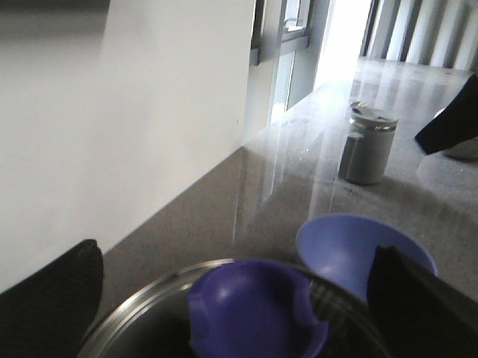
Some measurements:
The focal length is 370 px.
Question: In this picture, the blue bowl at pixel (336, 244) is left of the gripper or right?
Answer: right

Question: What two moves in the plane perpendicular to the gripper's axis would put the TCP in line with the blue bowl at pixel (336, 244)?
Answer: 0.130 m to the right and 0.193 m down

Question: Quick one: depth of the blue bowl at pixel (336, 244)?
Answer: ~0.479 m

